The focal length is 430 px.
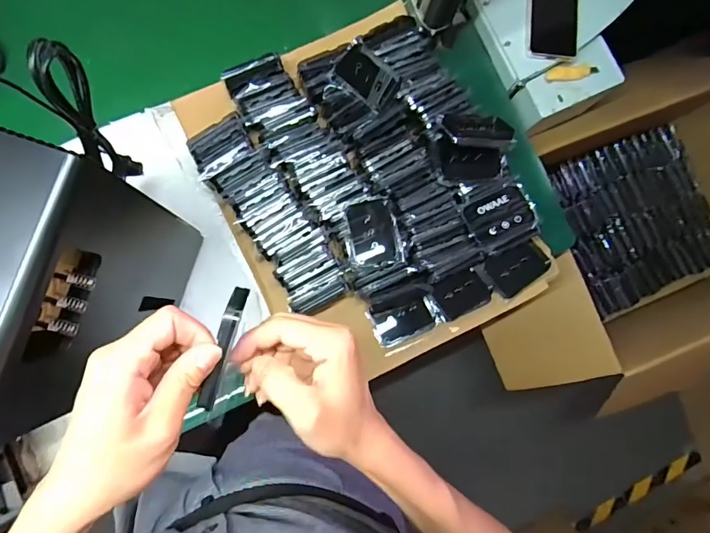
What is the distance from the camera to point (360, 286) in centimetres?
57.0

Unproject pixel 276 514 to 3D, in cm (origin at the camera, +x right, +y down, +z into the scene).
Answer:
(-5.5, 17.2, 29.6)

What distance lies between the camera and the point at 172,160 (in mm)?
615

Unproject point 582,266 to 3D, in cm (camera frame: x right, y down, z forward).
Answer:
(50.9, 0.0, 97.9)

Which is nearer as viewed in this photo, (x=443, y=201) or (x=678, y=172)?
(x=443, y=201)

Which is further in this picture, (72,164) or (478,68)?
(478,68)

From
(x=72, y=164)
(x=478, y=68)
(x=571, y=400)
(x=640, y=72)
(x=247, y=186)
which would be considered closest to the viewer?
(x=72, y=164)

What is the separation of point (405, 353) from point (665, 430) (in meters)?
1.360

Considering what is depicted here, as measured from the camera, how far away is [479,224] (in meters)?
0.573

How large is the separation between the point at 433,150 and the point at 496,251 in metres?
0.162

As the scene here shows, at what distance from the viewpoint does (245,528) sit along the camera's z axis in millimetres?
286

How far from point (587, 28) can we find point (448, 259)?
0.451 meters

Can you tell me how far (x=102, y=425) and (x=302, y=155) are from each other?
0.425 meters

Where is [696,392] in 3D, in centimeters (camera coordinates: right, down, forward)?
(112.5, 41.5, 145.7)

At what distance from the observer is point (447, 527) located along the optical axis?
31.4 centimetres

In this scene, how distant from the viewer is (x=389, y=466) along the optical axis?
313 millimetres

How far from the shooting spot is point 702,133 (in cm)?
107.2

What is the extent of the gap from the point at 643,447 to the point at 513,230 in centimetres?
128.1

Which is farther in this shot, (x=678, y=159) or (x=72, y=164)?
(x=678, y=159)

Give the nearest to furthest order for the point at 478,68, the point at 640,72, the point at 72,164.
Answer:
the point at 72,164 < the point at 478,68 < the point at 640,72

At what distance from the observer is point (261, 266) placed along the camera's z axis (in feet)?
2.002

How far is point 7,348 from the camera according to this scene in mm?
262

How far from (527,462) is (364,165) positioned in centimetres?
132.9
